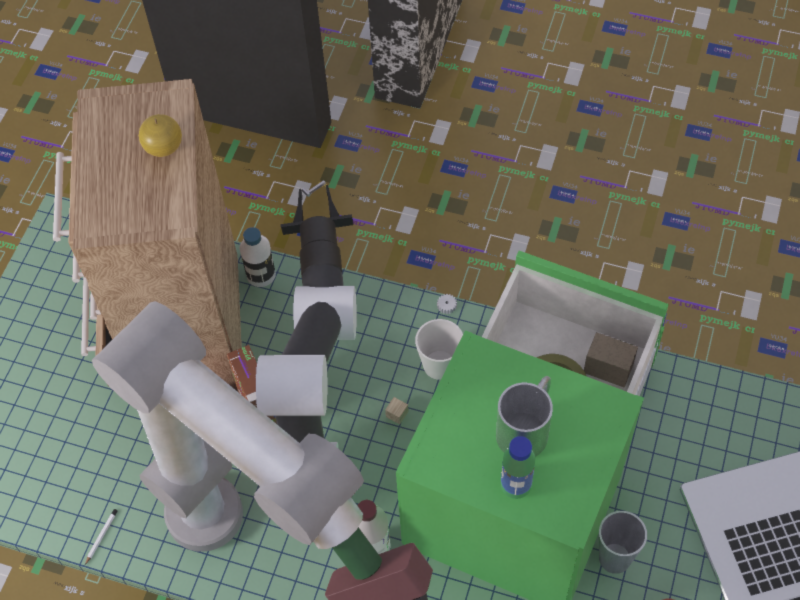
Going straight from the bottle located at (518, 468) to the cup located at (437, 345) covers 1.8 ft.
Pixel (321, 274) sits 6.8 ft from the camera.
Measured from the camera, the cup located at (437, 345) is 7.5 ft away.
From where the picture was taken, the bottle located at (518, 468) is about 5.8 ft away.
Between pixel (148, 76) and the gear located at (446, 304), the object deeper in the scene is pixel (148, 76).
